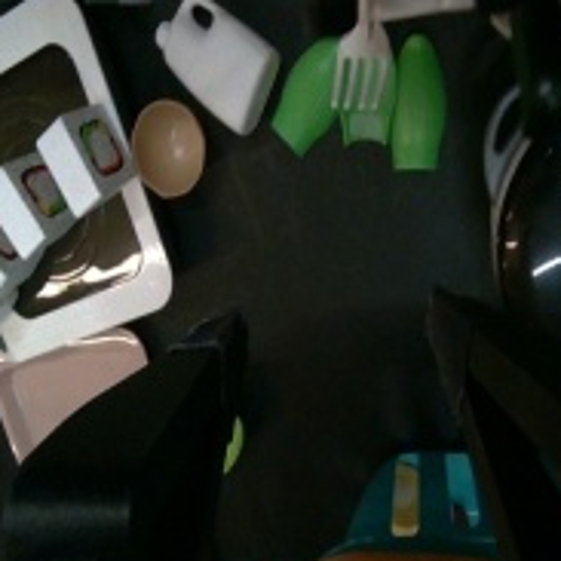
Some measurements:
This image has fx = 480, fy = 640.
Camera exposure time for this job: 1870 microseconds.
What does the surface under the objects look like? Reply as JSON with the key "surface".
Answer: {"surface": "dark, nearly black"}
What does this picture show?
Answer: A gripper's dark jaws reach over a dark surface holding a fork, green pieces, a white jug-like bottle, a brown egg-shaped object, a white-framed tray with white blocks, and other items around the edges.
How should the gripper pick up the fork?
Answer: Grip it gently by the handle rather than the tines, and lift it slowly clear of the green pieces.
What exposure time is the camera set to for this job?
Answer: 1870 microseconds
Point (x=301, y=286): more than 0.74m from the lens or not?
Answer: No.
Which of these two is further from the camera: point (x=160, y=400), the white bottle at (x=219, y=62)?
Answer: The white bottle at (x=219, y=62).
